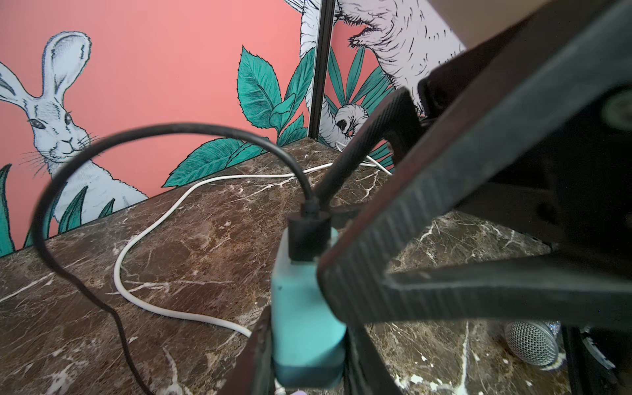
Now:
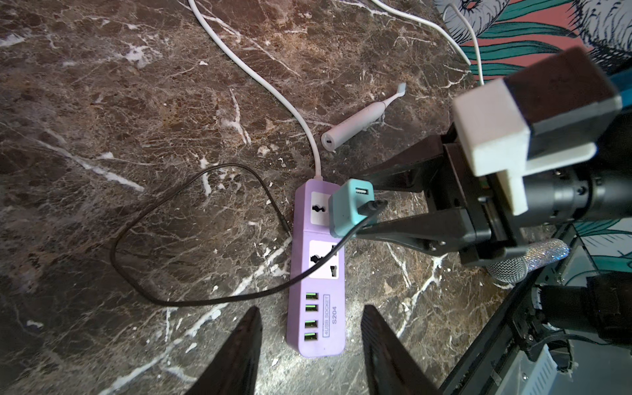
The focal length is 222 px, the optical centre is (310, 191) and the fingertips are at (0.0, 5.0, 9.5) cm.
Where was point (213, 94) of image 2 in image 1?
[145, 367]
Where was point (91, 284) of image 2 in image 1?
out of view
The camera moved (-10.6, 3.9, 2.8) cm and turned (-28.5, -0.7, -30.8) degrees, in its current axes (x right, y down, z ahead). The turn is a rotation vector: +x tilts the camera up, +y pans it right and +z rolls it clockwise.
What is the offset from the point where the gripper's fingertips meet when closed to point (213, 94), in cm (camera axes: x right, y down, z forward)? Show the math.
Match in image 1: (145, 367)
Lens distortion: small
With the camera's turn undone = (145, 367) rotated by (28.5, 0.7, 30.8) degrees = (140, 147)
Disparity in x = 140 − 213 = -73 px
Pixels from centre = 140 − 310 = -170 px
Depth = (focal length × move right − pixels from centre × move ahead) ÷ disparity = (222 × (-10.6) − (-170) × 2.8) ÷ (-73) = (-2353.2 − (-476)) ÷ (-73) = -1877.2 ÷ (-73) = 25.7 cm
Right of the camera ≈ -11.2 cm
Down from the camera ≈ -10.5 cm
From the fingertips = (right, down, depth) − fingertips = (-11.2, -10.5, 25.7) − (0.0, 5.0, 9.5) = (-11.2, -15.5, 16.2) cm
Between the fingers? no
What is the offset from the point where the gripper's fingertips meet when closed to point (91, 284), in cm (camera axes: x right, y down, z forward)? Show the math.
Match in image 1: out of view, so can't triangulate
Depth ≈ 17.2 cm
Right of the camera ≈ -17.0 cm
Down from the camera ≈ 6.8 cm
From the fingertips = (right, down, depth) − fingertips = (-17.0, 6.8, 17.2) − (0.0, 5.0, 9.5) = (-17.0, 1.8, 7.7) cm
Between the fingers? no
